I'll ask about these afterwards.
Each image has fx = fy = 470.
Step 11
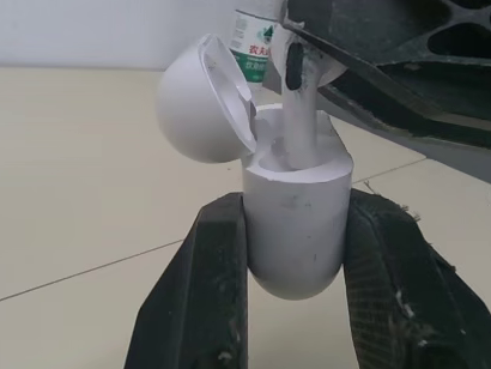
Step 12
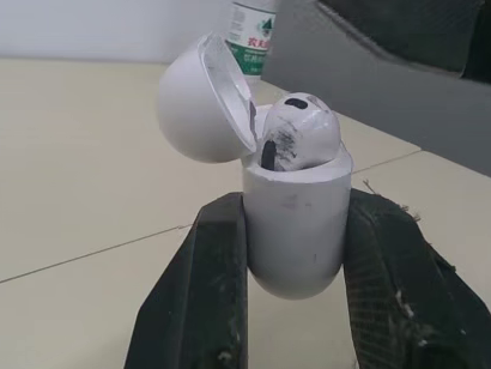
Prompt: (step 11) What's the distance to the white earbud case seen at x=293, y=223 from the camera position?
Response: Looks like 0.080 metres.

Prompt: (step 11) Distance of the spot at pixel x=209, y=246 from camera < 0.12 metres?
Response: Yes.

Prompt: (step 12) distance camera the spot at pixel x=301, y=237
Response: Approximately 0.081 metres.

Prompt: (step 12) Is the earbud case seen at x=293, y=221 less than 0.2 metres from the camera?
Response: Yes.

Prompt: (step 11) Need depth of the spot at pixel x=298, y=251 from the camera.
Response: 0.083 metres.

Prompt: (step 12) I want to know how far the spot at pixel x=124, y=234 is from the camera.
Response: About 0.296 metres from the camera.

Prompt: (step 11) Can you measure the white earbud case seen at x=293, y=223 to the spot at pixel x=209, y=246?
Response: Just about 0.016 metres.

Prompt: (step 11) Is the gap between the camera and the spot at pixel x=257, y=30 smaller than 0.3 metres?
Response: No.

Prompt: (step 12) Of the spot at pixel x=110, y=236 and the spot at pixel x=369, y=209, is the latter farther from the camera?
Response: No.

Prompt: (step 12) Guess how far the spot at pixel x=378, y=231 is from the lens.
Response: That's 0.075 metres.

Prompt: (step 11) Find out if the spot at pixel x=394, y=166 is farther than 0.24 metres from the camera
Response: Yes.

